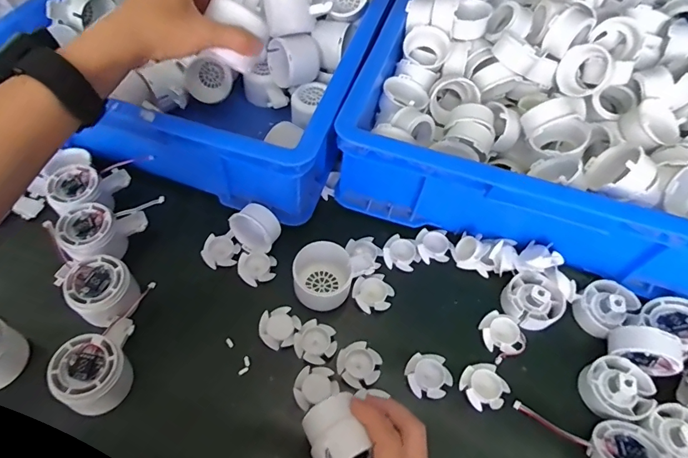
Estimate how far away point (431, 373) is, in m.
0.408
